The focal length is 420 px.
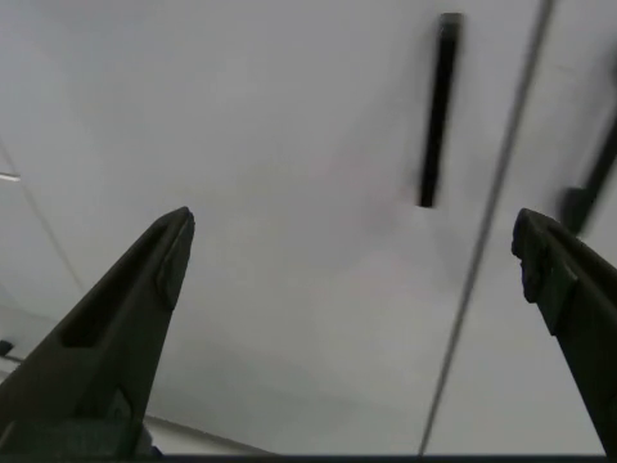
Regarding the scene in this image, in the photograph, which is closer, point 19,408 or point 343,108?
point 19,408

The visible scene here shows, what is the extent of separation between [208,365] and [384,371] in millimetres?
219

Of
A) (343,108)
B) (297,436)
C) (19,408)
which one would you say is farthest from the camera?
(297,436)

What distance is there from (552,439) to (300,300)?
262 millimetres

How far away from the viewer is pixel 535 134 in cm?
21.8

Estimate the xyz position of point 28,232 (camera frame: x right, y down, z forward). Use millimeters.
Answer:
(-283, 1, 435)

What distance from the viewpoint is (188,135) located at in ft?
0.975

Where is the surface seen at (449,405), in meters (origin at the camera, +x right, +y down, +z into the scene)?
(0.132, 0.164, 0.390)

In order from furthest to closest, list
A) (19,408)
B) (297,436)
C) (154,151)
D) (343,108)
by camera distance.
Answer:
(297,436) → (154,151) → (343,108) → (19,408)

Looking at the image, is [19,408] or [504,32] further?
[504,32]

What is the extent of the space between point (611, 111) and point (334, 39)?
0.144 meters

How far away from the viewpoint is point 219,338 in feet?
1.490

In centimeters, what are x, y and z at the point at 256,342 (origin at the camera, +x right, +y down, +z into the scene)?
(-5.4, 11.4, 43.5)

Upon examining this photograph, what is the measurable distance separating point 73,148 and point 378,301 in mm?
272

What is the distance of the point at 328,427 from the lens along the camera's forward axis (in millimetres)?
493

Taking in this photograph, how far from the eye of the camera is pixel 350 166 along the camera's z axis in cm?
27.1

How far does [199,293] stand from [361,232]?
193 millimetres

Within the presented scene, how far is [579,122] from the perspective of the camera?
207 mm

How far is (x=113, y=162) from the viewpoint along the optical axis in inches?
13.26

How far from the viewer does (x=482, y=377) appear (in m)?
0.350

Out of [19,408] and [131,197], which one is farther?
[131,197]

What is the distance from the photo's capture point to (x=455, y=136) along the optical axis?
234mm

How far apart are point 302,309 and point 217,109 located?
0.186 meters
